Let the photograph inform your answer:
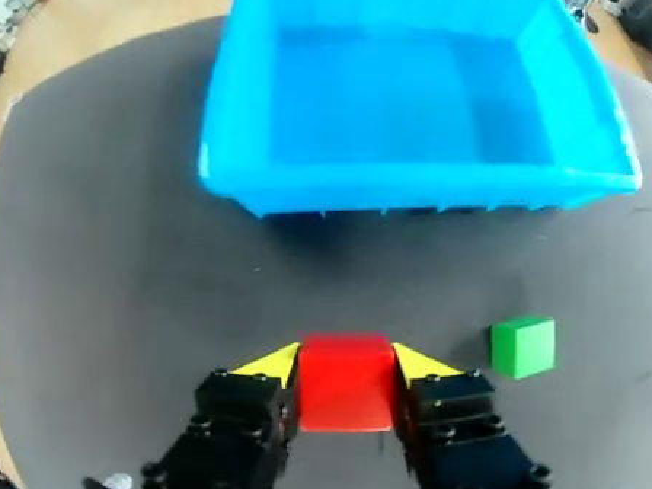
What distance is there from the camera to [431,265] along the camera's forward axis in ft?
0.560

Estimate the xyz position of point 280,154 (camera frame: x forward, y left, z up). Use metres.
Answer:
(0.180, 0.028, 0.054)

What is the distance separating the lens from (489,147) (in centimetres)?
17.5

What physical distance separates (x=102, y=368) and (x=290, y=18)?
291 mm

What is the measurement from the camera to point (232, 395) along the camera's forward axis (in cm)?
7.5

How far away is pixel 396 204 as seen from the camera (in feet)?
0.527

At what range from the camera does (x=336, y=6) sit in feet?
0.561

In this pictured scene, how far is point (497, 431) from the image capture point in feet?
0.188

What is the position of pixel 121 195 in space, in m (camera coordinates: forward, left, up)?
(0.188, 0.152, 0.034)

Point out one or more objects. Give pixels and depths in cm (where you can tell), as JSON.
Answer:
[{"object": "blue plastic box", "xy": [419, 188]}, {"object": "red cube", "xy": [345, 386], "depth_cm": 9.4}]

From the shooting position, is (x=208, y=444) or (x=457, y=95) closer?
(x=208, y=444)

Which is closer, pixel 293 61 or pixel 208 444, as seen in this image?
pixel 208 444

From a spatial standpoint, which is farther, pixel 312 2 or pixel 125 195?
pixel 125 195

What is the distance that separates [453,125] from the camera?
0.584ft

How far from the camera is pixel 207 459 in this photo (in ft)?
0.176

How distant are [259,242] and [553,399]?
230 mm

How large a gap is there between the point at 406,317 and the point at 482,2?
23.3 cm

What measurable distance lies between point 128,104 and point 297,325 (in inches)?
8.89
